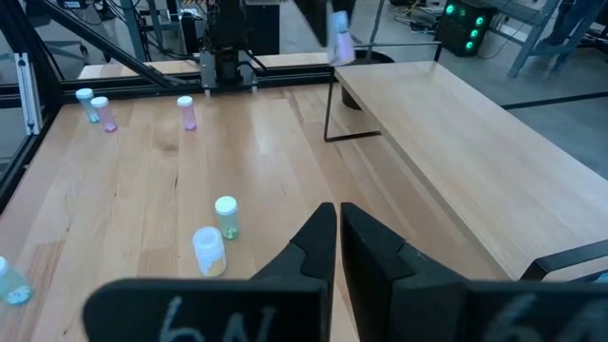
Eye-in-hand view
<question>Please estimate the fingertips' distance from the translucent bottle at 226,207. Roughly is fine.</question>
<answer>297 mm.</answer>
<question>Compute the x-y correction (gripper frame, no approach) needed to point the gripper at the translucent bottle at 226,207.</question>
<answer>Left 109 mm and down 124 mm.</answer>
